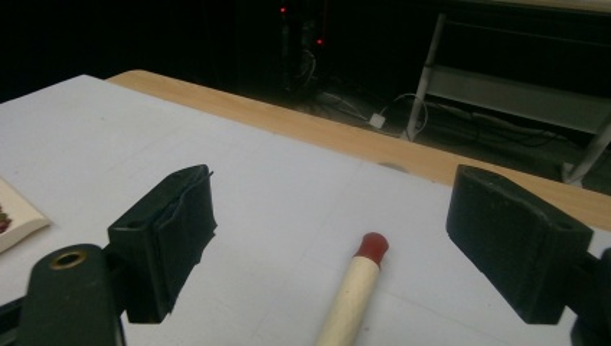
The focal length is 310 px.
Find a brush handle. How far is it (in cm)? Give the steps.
Pixel: (349, 293)
Opposite edges: (340, 286), (370, 299)
Span in the image = √((370 - 340)² + (299 - 286)²) = 33 px
Physical span ≈ 2.2 cm
Depth = focal length · physical span / span in the image = 310 · 2.2 / 33 = 20.7 cm
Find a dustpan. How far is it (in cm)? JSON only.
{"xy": [16, 215], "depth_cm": 28.4}
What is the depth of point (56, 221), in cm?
28.3
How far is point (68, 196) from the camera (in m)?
0.308
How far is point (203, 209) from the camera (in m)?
0.090
